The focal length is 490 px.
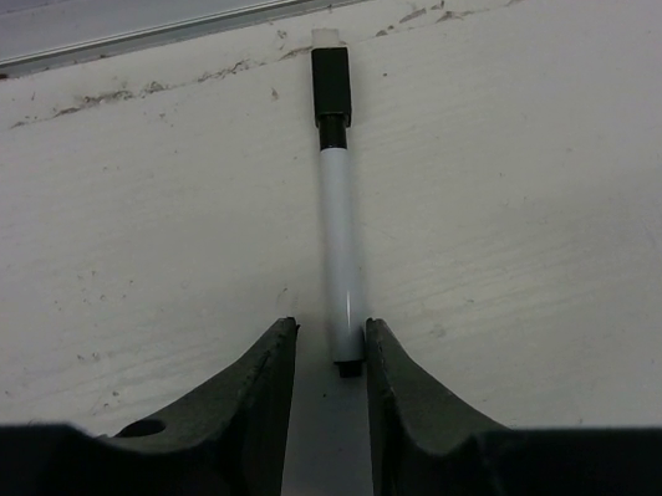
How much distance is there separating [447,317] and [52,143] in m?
0.141

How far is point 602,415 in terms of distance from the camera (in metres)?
0.145

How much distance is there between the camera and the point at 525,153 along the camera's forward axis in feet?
0.523

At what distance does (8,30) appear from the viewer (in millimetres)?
178

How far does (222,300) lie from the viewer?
0.508 feet

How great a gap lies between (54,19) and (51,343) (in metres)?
0.115

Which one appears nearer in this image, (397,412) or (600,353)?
(397,412)

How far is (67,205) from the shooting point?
16.2 centimetres

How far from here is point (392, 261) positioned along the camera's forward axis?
0.508 ft

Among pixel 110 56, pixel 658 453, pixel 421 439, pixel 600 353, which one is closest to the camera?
pixel 658 453

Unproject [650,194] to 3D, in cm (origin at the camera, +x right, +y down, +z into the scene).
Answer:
(10.8, -1.8, 15.5)

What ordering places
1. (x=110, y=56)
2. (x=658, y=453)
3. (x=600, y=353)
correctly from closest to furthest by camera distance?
(x=658, y=453), (x=600, y=353), (x=110, y=56)

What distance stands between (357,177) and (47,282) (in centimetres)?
10.4

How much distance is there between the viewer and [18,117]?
6.58 inches

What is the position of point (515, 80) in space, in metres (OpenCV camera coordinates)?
(0.064, -0.058, 0.164)

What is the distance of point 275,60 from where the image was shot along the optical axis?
0.168 meters

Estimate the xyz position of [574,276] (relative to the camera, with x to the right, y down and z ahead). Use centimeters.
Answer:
(7.9, 0.9, 15.2)

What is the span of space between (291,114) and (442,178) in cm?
5.5

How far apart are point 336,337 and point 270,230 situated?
0.132ft

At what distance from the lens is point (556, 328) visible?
0.491ft

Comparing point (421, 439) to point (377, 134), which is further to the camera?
point (377, 134)

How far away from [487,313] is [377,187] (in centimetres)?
5.4

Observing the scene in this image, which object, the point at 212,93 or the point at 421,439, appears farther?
the point at 212,93
